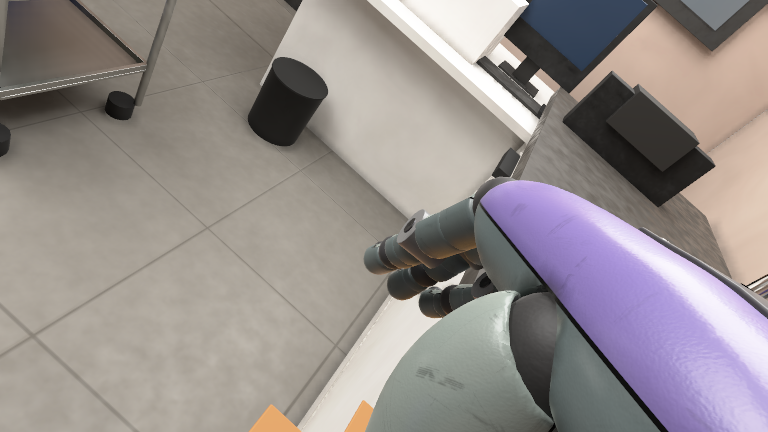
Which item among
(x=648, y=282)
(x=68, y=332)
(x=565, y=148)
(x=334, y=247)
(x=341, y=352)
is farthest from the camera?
(x=334, y=247)

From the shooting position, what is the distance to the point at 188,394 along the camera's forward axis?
1.249m

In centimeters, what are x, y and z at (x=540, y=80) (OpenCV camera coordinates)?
(83.3, -72.1, 251.0)

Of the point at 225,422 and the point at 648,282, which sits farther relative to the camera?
the point at 225,422

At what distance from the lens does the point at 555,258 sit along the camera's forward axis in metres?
0.085

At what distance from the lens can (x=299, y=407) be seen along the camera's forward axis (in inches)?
55.18

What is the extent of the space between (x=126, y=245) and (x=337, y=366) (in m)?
0.759

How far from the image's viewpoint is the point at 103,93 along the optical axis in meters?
1.752

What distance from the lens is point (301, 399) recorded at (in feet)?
4.663

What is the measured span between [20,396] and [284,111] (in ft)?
4.388

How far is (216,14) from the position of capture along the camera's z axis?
257.7cm

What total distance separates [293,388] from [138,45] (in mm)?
1607

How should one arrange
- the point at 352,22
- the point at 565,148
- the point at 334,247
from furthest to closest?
the point at 352,22 > the point at 334,247 > the point at 565,148

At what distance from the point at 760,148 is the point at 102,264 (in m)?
2.727

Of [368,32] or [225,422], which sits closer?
[225,422]

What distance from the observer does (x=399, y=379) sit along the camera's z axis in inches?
3.51

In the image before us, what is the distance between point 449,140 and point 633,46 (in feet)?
4.169

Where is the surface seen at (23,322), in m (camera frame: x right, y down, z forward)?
(-0.872, 0.258, 1.141)

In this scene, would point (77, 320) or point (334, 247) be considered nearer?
point (77, 320)

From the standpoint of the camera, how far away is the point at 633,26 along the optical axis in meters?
1.892

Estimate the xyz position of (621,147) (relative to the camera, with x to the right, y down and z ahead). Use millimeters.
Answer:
(833, -240, 1654)

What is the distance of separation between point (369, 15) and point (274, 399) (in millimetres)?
1552

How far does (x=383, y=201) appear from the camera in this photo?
233.9cm
